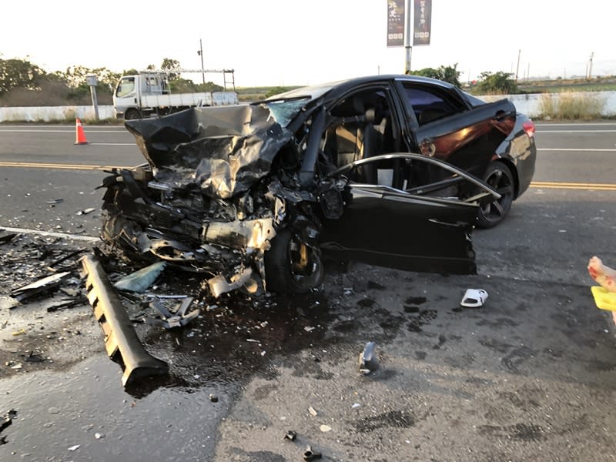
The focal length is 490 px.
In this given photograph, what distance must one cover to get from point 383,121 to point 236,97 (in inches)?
883

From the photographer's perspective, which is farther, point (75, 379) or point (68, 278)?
point (68, 278)

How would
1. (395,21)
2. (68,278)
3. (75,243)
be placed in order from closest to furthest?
(68,278)
(75,243)
(395,21)

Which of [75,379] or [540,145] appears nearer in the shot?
[75,379]

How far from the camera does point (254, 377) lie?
9.86ft

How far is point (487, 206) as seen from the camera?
18.9ft

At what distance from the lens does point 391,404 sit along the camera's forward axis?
2693mm

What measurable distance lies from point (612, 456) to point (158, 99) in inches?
945

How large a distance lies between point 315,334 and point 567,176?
22.1 feet

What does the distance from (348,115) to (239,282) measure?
198 centimetres

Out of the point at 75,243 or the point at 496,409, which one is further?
the point at 75,243

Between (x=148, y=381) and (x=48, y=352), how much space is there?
0.91m

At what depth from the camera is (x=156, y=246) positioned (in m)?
4.30

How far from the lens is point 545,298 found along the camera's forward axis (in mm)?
3926

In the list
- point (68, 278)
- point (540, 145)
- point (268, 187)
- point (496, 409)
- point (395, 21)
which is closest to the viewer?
point (496, 409)

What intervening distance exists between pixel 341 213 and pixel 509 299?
1504 mm

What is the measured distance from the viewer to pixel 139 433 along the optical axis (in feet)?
8.22

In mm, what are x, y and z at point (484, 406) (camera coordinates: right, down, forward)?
(952, 943, 2648)

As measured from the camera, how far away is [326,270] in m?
4.58

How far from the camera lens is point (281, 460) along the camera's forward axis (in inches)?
90.6

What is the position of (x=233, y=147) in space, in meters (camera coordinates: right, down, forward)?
(-0.61, -0.68, 4.03)

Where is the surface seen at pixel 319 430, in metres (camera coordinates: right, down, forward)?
(0.06, 1.02, 2.50)

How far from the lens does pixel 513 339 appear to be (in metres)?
3.32
